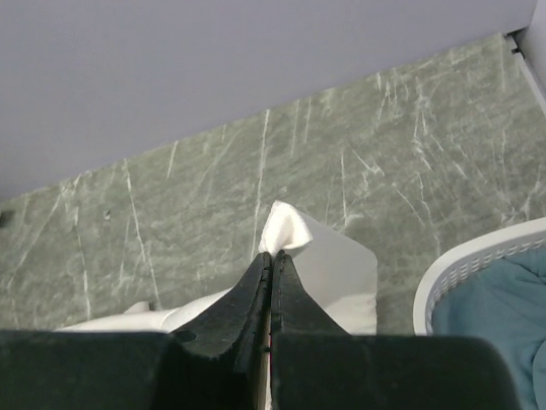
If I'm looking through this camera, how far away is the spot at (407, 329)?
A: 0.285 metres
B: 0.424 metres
B: 0.424 metres
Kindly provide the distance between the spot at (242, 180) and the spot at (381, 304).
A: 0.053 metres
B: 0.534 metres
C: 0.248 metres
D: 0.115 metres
C: 0.248 metres
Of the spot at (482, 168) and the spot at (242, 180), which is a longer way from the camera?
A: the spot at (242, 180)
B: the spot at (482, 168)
A: the spot at (242, 180)
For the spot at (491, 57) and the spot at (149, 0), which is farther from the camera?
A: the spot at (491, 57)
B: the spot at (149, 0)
A: the spot at (491, 57)
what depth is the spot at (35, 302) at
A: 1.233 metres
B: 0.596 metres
B: 0.596 metres
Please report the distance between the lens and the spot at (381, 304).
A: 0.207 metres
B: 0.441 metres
B: 0.441 metres
